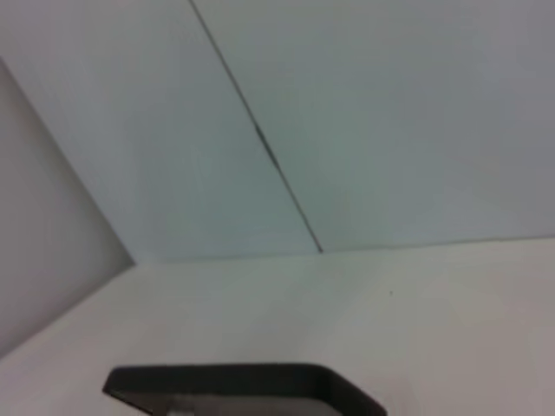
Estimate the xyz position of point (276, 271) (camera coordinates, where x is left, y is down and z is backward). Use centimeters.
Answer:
(0.7, 6.7, -56.6)

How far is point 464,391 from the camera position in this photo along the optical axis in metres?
0.288

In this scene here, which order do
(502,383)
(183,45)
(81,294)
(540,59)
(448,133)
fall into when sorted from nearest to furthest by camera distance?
1. (502,383)
2. (540,59)
3. (448,133)
4. (183,45)
5. (81,294)

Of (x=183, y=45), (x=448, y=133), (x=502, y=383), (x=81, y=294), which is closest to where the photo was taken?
(x=502, y=383)

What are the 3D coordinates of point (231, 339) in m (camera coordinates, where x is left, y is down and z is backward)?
(0.045, 0.114, -0.464)

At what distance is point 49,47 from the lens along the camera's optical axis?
664 millimetres

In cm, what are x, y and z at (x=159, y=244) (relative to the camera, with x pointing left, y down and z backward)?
(18.0, 5.1, -76.4)

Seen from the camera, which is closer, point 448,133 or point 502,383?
point 502,383

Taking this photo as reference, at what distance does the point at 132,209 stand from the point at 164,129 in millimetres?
190

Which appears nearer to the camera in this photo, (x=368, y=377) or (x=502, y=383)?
(x=502, y=383)

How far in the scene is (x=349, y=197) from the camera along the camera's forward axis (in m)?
0.490

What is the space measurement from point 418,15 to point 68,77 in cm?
48.0

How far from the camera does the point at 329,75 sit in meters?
0.431

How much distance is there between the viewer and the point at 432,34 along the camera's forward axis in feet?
1.194

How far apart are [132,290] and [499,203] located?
0.518m

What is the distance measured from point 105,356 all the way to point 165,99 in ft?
0.933

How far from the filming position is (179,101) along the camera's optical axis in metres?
0.568

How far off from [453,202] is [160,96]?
1.104 ft

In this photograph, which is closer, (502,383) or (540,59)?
(502,383)

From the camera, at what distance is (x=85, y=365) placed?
56.1 cm

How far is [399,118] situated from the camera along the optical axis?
413mm

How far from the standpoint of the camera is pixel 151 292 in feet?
2.272

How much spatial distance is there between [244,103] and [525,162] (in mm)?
256
